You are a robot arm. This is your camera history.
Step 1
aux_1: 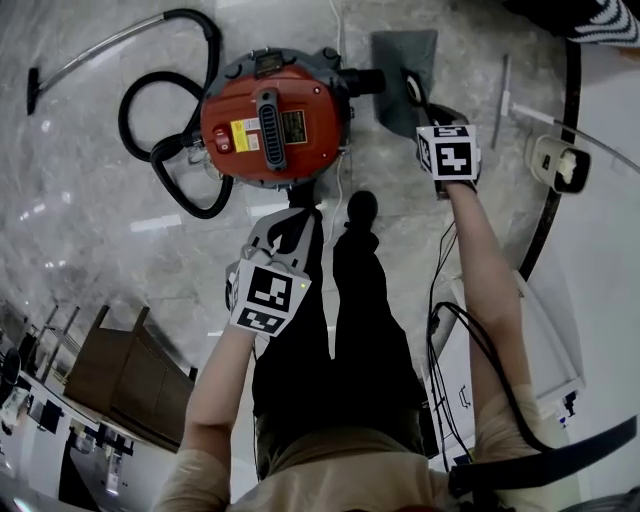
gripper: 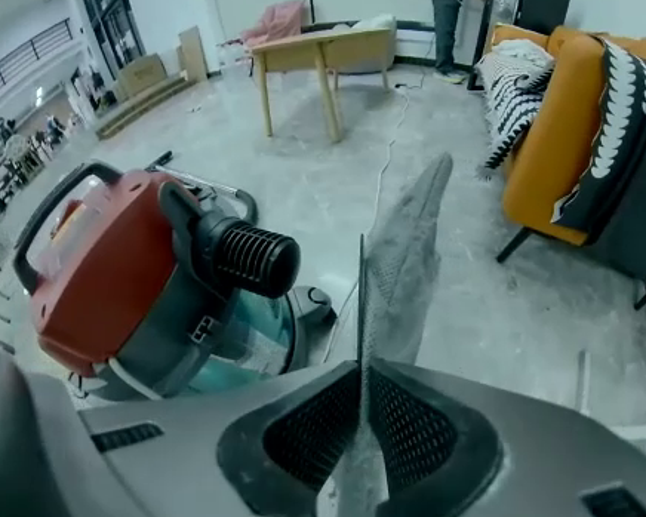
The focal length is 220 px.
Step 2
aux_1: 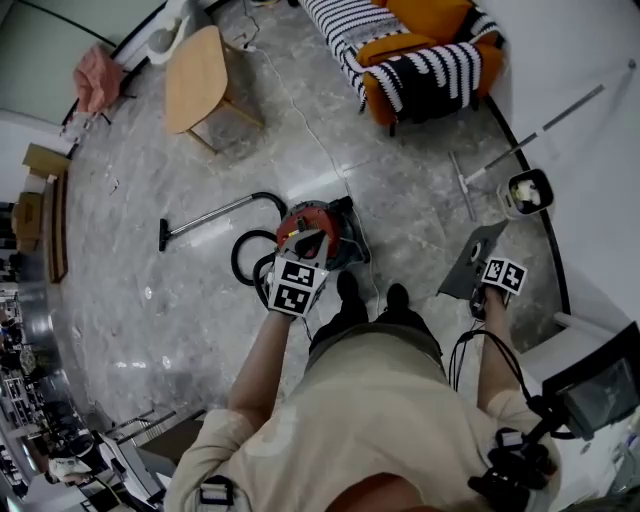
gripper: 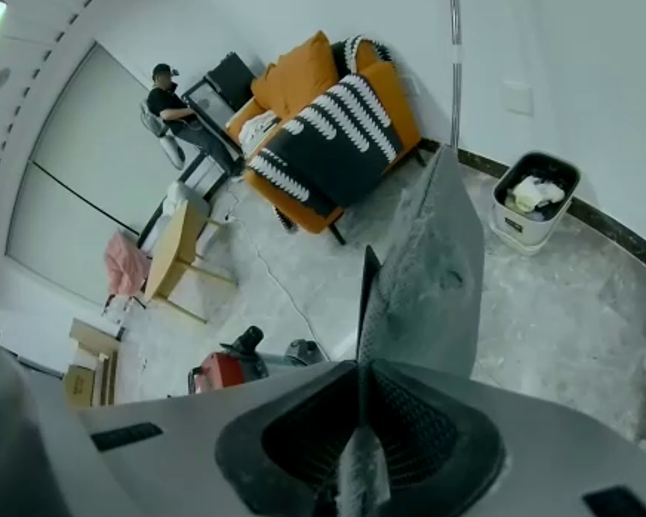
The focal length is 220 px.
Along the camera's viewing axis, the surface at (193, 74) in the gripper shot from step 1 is 318.7 cm out.
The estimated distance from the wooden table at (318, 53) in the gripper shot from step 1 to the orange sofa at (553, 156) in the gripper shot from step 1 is 88.9 cm.
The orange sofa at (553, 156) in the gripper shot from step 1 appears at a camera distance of 24.8 cm.
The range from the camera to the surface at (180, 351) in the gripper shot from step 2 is 169.1 cm.
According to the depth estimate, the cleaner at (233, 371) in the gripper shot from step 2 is 55.4 cm from the camera.
